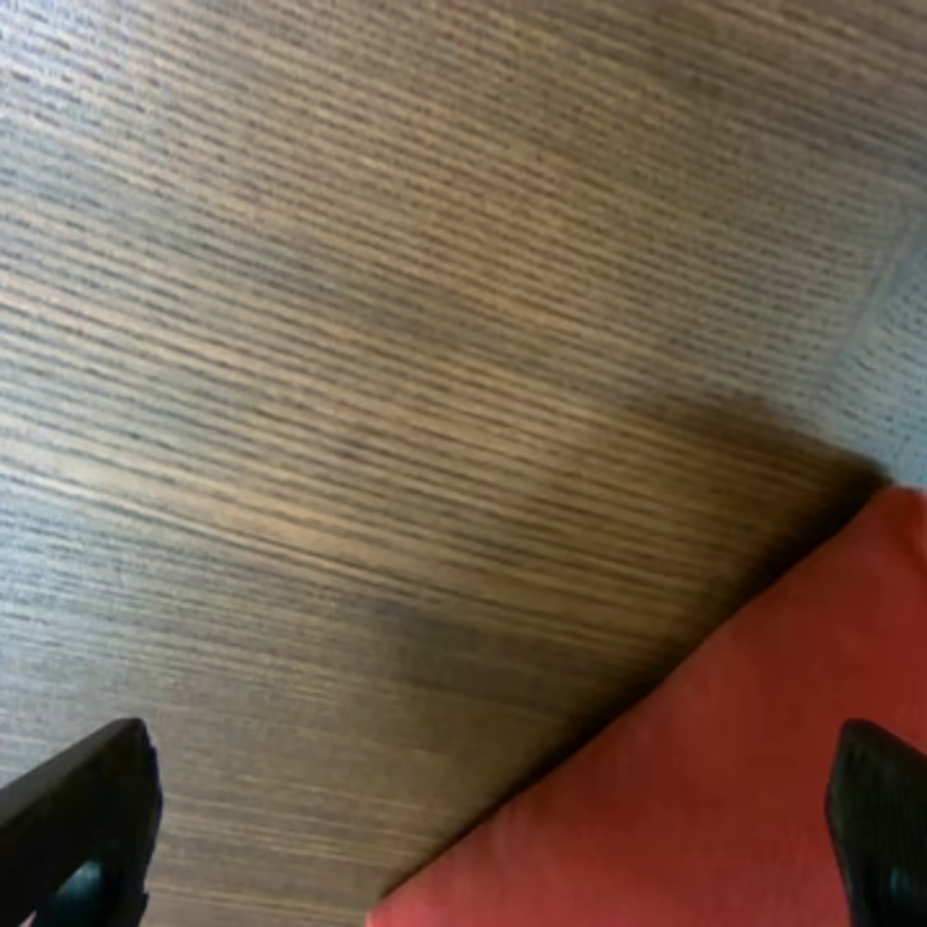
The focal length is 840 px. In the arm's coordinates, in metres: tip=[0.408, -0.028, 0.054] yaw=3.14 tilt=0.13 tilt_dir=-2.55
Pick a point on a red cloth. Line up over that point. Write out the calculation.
Red cloth: pixel (856, 645)
Where the gripper would land: (459, 514)
Offset right in the image ≈ 0.070 m
Offset up in the image ≈ -0.019 m
Image right, in the arm's axes = (cos(yaw), sin(yaw)) = (cos(3.14), sin(3.14)) = (-1.000, 0.002)
Image up, in the arm's axes = (-sin(yaw), cos(yaw)) = (-0.002, -1.000)
Move = offset right × image right + offset up × image up = 0.070 × (-1.000, 0.002) + (-0.019) × (-0.002, -1.000) = (-0.070, 0.019) m
Goal = tip + move = (0.408, -0.028) + (-0.070, 0.019) = (0.338, -0.009) m
Length of the move = √((-0.070)² + 0.019²) = 0.073 m
Lined up already (within 0.02 m)? 0.073 ≥ 0.02, so no
